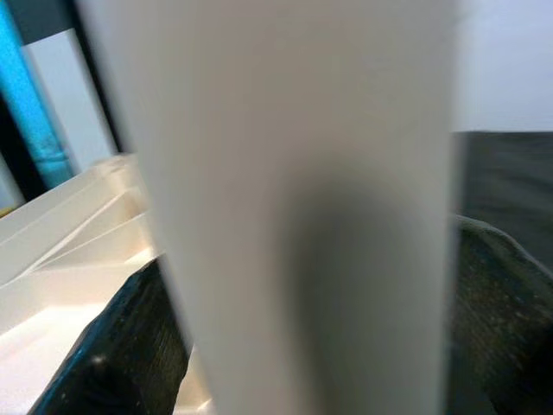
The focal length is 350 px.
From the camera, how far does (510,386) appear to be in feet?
0.19

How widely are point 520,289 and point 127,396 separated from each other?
6.8cm

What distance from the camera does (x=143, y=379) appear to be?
6.1 centimetres

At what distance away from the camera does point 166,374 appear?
2.60 inches

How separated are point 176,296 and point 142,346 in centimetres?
1.2

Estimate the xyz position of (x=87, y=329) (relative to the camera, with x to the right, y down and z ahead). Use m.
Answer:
(-0.033, 0.022, 0.061)

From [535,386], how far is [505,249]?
0.88 inches

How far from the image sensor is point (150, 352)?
0.06 m

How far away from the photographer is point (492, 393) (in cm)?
6.1

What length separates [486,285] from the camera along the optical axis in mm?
64

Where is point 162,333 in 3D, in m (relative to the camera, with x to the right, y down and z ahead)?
(-0.022, 0.024, 0.066)

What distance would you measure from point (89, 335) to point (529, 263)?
3.05 inches

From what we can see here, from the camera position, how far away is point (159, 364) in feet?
0.21

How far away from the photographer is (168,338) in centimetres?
6.7

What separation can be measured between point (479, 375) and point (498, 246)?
0.02 metres

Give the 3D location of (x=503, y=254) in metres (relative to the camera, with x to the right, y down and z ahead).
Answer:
(0.041, 0.009, 0.064)

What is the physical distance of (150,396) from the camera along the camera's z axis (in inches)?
2.45
